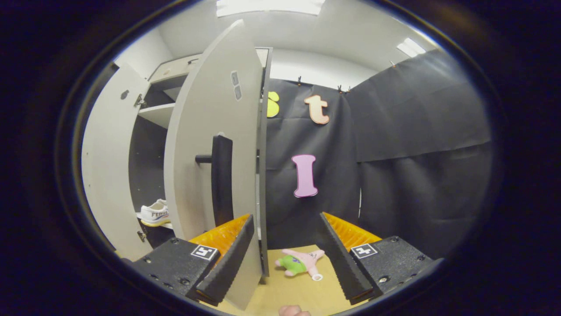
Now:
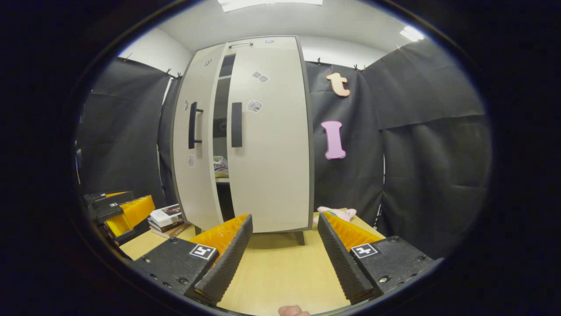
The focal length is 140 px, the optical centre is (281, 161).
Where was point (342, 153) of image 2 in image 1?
[314, 191]
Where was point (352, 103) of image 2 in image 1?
[330, 132]
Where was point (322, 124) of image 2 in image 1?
[293, 159]
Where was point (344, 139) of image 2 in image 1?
[317, 174]
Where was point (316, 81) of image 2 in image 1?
[292, 105]
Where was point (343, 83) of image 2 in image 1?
[323, 108]
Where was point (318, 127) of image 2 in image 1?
[288, 161]
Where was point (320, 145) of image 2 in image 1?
[287, 182]
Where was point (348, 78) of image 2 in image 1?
[329, 102]
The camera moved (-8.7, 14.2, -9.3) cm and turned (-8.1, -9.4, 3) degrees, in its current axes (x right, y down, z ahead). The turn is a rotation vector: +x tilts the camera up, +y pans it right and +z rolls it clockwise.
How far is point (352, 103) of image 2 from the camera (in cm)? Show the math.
In image 1: (330, 132)
Lens distortion: too large to triangulate
Depth by eye ~ 92.9 cm
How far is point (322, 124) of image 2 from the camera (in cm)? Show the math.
In image 1: (293, 159)
Lens distortion: too large to triangulate
Depth by eye ~ 93.2 cm
